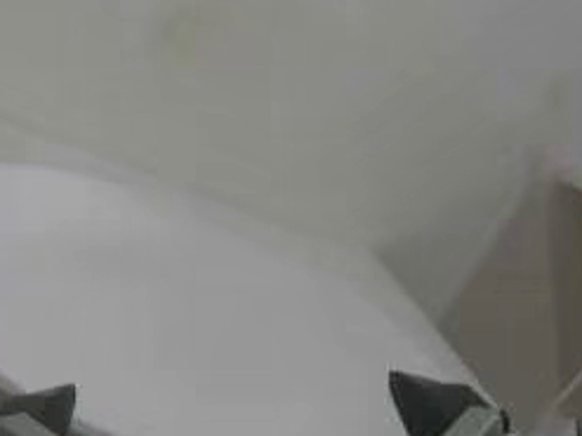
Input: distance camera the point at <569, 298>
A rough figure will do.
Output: Approx. 89 cm
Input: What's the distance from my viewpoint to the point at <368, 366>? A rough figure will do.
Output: Approx. 46 cm
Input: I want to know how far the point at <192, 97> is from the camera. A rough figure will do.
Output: Approx. 74 cm
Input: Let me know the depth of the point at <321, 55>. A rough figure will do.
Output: Approx. 75 cm
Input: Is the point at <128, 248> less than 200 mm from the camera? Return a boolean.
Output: False
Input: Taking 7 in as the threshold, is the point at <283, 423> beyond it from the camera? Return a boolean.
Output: True
